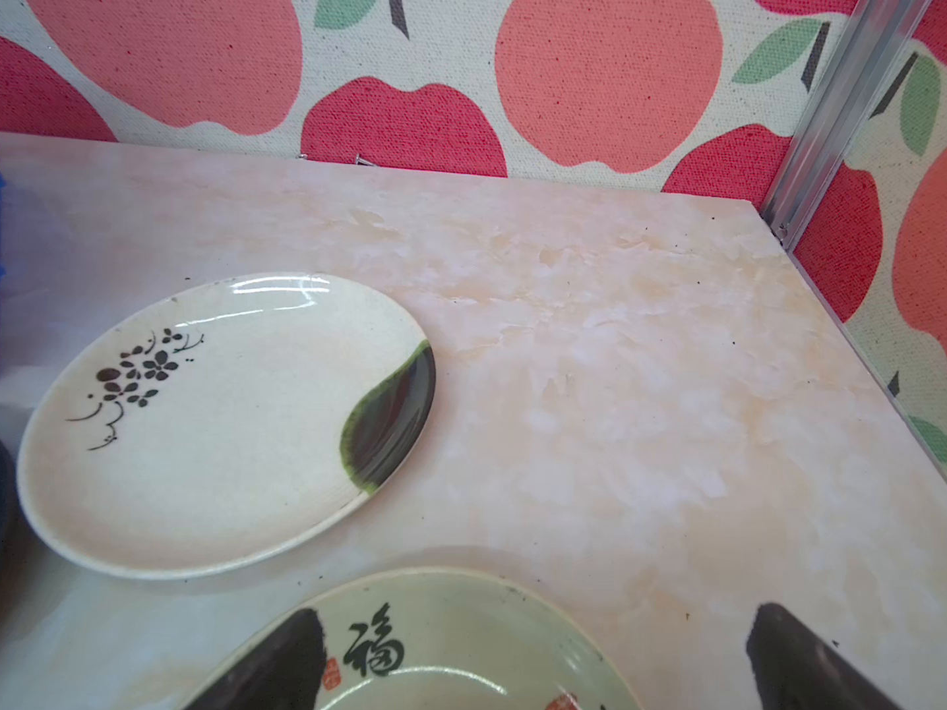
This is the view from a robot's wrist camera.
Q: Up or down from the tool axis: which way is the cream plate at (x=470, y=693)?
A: down
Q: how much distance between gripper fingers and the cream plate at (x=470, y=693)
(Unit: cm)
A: 6.6
